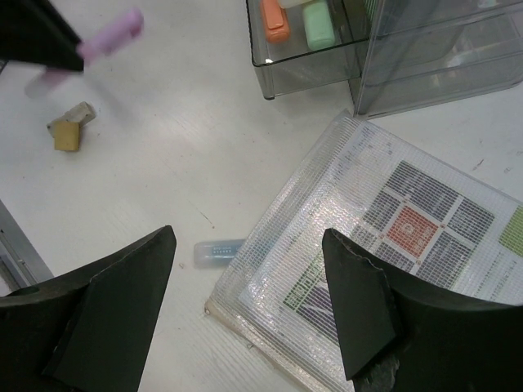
Moving forward 19cm along where it's aimed, does the hand stay short of the pale blue capped tube located at (219, 252)? Return a boolean.
Answer:
False
How far to the left or right of where the gripper is pointing is the pale blue capped tube located at (219, 252), in centimetres?
Answer:
Measured left/right from the fingertips, the pale blue capped tube located at (219, 252) sits 3.5cm left.
